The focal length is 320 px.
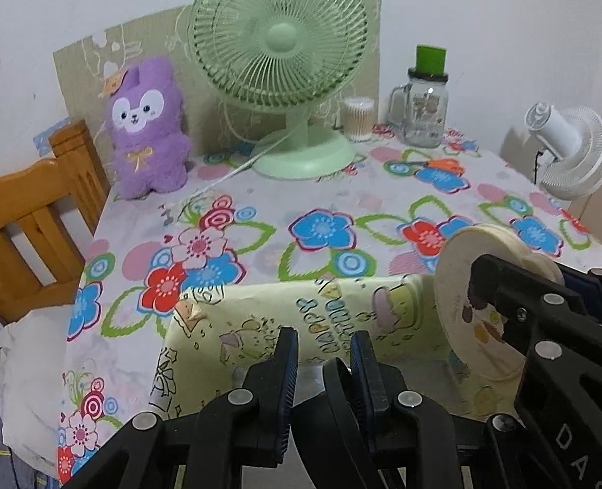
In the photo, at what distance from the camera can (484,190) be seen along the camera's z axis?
0.41 meters

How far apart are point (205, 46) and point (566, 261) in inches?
19.98

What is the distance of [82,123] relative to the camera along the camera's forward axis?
0.41 metres

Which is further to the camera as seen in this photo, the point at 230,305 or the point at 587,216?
the point at 587,216

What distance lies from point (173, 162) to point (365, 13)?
1.104 ft

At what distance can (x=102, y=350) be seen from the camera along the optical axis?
0.831 ft

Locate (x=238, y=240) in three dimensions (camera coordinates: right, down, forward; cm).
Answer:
(-7.3, -0.5, 36.0)

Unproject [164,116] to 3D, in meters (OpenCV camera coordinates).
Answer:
(-0.205, -0.192, 0.410)

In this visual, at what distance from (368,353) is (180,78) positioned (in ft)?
1.72

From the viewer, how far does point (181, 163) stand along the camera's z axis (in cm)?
45.6

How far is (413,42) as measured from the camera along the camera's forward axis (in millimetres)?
513

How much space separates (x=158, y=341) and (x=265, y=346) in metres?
0.13

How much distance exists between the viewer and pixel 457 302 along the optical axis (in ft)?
0.48

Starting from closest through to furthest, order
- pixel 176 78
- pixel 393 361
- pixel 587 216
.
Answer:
pixel 393 361
pixel 176 78
pixel 587 216

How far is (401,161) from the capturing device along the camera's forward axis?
0.48 meters

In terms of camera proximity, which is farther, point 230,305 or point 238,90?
point 238,90

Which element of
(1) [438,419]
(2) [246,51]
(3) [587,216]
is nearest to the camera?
(1) [438,419]

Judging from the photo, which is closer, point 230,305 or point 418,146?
point 230,305

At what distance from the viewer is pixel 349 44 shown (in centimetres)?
31.0

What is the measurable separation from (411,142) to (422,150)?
2.5cm

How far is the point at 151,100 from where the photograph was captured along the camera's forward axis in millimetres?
398

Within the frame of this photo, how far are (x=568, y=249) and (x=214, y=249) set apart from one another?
0.45 m

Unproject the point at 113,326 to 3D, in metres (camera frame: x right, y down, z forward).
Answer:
(-0.195, 0.082, 0.275)
